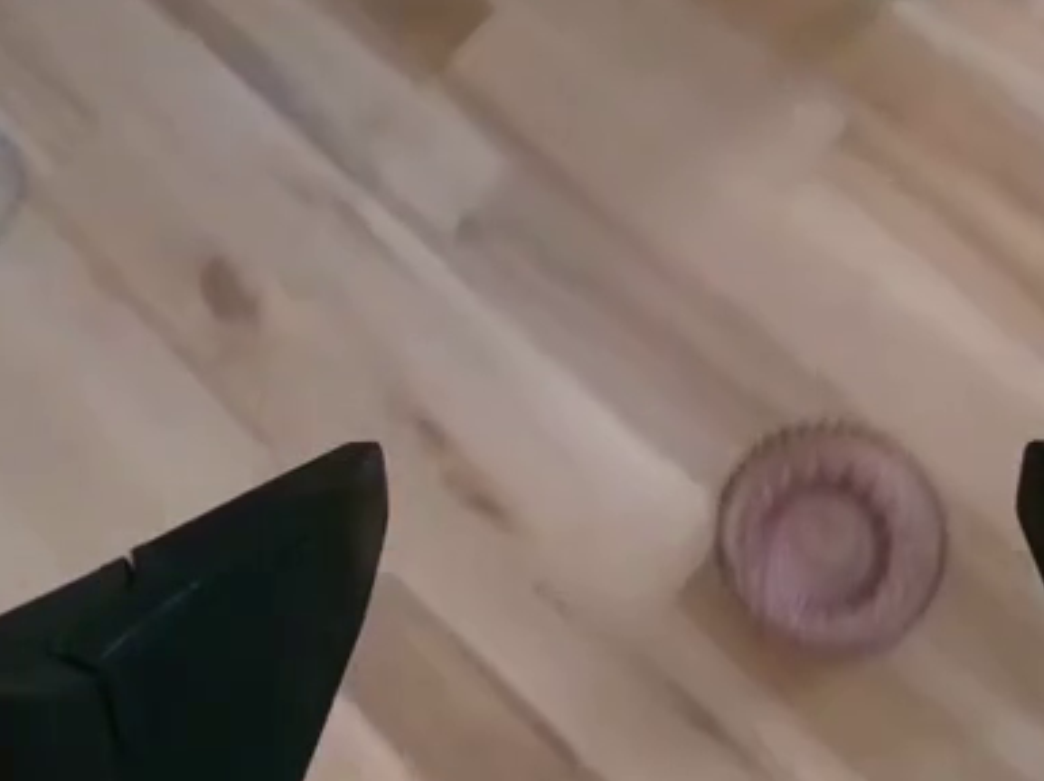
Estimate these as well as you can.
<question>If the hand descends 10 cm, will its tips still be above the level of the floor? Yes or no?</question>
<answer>Yes.</answer>
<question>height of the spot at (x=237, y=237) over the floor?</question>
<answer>0.0 cm.</answer>
